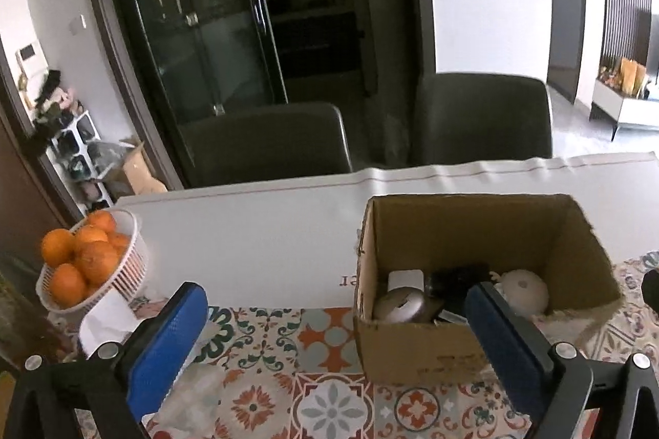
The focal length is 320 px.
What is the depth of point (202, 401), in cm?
30.5
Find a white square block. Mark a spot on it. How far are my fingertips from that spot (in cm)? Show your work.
Where the fingertips would meet: pixel (335, 277), depth ~ 13.1 cm
White square block: pixel (403, 281), depth ~ 36.9 cm
Ahead = object depth - fingertip depth = 36.9 - 13.1 = 23.8 cm
Right of the fingertips ~ 8.2 cm
Down from the fingertips ~ 6.9 cm
Straight-line distance = sqrt(ahead**2 + right**2 + down**2) = sqrt(23.8**2 + 8.2**2 + 6.9**2) = 26.1 cm
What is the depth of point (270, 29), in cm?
128.2
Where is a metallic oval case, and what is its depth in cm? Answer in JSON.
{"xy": [399, 306], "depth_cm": 31.5}
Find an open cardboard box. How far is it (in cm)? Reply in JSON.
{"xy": [417, 354], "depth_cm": 23.7}
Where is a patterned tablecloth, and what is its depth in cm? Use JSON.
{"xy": [330, 411], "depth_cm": 29.0}
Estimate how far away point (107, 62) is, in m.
1.223
